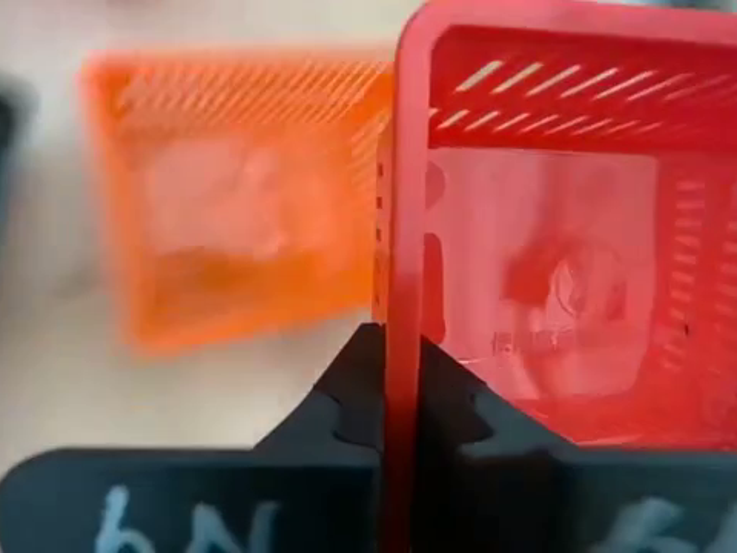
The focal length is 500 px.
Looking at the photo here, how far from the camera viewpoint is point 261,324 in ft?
0.820

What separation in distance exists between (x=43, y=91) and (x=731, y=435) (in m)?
0.314

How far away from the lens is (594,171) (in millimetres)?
167

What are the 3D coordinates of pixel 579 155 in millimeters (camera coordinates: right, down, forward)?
(67, -38, 165)

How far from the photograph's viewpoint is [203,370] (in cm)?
24.2

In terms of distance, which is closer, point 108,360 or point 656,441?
point 656,441

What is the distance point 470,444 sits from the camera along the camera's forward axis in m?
0.062

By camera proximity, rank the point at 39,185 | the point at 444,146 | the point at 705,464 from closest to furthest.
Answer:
1. the point at 705,464
2. the point at 444,146
3. the point at 39,185

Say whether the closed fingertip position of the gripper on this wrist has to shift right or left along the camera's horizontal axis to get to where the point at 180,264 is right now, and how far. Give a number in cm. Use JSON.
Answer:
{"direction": "left", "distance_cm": 9.3}

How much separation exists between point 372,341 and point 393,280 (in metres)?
0.029

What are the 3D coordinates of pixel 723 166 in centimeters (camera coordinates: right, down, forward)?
(11.9, -3.7, 17.9)

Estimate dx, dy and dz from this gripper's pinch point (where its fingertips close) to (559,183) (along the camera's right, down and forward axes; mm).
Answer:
(60, -48, 54)

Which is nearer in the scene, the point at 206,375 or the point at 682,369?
the point at 682,369

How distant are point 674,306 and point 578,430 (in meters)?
0.054

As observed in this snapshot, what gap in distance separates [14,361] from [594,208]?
0.238 m

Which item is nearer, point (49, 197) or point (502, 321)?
point (502, 321)

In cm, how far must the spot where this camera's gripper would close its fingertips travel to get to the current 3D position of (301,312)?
15.6

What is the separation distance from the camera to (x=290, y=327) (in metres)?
0.267

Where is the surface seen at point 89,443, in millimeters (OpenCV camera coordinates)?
(-126, 76, 214)

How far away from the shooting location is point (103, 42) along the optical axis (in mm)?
229

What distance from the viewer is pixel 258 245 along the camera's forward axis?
260 mm

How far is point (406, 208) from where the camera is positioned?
7.3cm

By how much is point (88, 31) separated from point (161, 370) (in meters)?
0.167

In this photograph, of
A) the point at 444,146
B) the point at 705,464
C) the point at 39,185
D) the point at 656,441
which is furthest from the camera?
the point at 39,185

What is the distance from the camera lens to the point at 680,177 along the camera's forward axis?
6.89 inches

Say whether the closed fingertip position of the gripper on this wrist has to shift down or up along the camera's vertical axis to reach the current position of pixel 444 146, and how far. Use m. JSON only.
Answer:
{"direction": "up", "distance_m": 0.057}
